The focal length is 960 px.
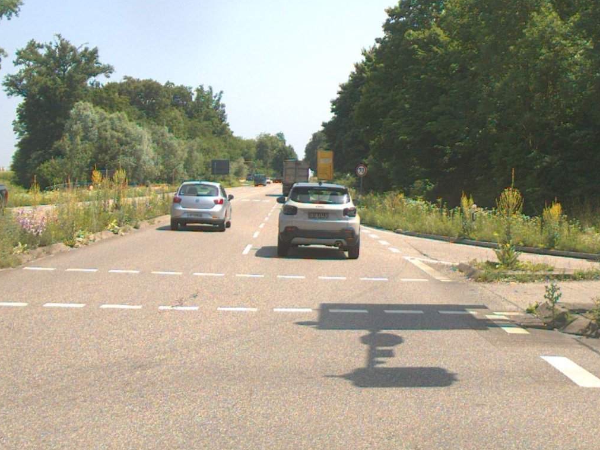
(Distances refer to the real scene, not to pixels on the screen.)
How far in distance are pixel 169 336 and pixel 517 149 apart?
30.8m

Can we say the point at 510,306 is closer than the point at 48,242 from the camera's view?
Yes

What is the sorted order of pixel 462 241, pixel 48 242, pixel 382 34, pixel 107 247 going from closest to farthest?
pixel 48 242 < pixel 107 247 < pixel 462 241 < pixel 382 34

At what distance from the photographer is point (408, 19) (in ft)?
183

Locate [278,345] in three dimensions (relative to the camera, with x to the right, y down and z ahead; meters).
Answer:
(-0.21, 1.12, 9.43)

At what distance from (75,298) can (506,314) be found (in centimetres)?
566

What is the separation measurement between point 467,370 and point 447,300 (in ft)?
17.3

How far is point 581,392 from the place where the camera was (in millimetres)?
7397

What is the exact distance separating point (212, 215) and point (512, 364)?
2016cm

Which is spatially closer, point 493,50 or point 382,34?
point 493,50

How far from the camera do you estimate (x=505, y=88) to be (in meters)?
38.4

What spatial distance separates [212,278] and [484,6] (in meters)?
31.2

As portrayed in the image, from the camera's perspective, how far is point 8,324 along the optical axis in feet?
34.5

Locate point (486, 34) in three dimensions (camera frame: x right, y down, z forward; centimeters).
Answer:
(787, -766, 3993)

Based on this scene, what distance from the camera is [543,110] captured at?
3697 cm

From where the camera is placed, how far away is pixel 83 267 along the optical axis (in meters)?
17.1

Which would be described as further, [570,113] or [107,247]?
[570,113]

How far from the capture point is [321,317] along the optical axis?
11.6 m

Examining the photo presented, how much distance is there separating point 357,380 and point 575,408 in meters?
1.75

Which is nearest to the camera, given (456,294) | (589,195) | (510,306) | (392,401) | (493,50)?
(392,401)

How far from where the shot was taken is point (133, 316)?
11.4 metres

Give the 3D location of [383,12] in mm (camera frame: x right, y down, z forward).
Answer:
(4975, -12096, 56772)

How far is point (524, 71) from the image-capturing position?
3813 cm
